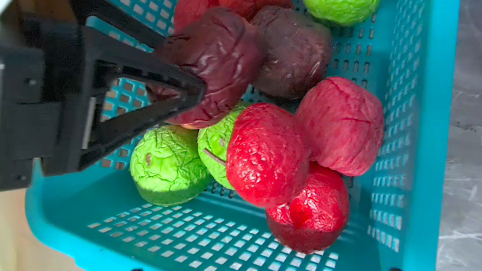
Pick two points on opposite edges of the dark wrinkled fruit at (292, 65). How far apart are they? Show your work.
Real size: about 6.6 cm
Endpoints: (292, 10), (292, 98)
Apparent size = 98 - 10 = 88 px
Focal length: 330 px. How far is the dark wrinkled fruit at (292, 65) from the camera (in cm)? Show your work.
Distance = focal length * real size / apparent size = 330 * 6.6 / 88 = 24.8 cm
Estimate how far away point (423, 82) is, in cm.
17.5
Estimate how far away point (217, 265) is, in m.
0.205
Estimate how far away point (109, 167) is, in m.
0.281
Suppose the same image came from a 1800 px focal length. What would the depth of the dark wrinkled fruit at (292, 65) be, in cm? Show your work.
Distance = focal length * real size / apparent size = 1800 * 6.6 / 88 = 135.0 cm
